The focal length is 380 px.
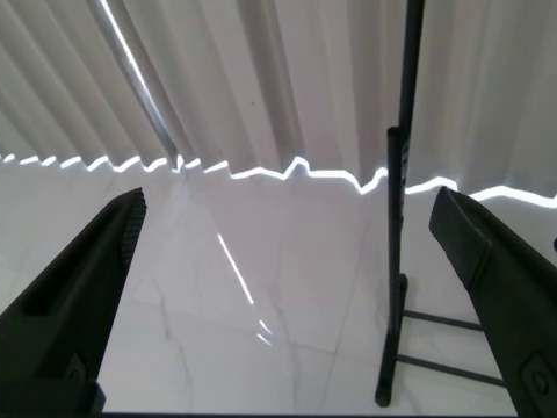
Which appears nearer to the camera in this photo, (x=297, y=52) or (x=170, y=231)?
(x=297, y=52)

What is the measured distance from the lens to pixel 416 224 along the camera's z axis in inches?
51.17

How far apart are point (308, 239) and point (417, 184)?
0.420 metres

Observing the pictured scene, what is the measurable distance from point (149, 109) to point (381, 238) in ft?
3.181

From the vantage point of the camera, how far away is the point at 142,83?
1.346m

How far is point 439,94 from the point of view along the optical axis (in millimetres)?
1027

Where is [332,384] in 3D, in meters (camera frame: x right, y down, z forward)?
(0.145, 0.483, 1.049)

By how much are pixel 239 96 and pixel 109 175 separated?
0.848 m

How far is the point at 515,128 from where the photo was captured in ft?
3.324

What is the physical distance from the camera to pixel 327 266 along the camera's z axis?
1271 millimetres

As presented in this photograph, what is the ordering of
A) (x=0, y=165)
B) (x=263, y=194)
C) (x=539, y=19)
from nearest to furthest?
1. (x=539, y=19)
2. (x=263, y=194)
3. (x=0, y=165)

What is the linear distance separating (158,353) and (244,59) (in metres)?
0.945

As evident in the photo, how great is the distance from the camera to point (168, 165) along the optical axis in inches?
64.63

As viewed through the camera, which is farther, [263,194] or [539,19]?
[263,194]

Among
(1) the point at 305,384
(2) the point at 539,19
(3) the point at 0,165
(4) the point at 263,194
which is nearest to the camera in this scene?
(2) the point at 539,19

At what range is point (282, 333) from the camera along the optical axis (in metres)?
1.162

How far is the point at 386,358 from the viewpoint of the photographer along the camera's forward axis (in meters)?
1.042

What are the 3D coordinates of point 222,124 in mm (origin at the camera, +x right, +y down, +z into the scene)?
(-203, -299, 1344)

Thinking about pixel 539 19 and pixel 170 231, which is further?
pixel 170 231

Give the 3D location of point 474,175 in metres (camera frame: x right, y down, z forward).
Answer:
(0.579, -0.099, 1.162)

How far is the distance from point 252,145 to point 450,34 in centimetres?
75.5

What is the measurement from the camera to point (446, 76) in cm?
97.6

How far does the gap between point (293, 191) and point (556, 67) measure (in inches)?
33.32
